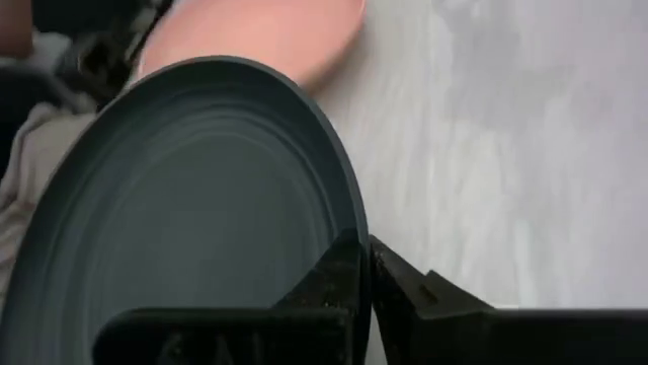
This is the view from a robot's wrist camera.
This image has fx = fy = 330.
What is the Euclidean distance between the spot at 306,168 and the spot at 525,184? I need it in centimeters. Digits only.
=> 11.3
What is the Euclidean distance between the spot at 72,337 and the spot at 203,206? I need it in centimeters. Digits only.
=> 8.5
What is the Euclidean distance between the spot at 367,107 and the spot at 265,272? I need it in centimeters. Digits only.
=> 13.6
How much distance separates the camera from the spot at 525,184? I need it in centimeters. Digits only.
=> 16.4
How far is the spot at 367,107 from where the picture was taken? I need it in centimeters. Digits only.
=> 22.3
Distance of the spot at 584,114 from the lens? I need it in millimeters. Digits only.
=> 170
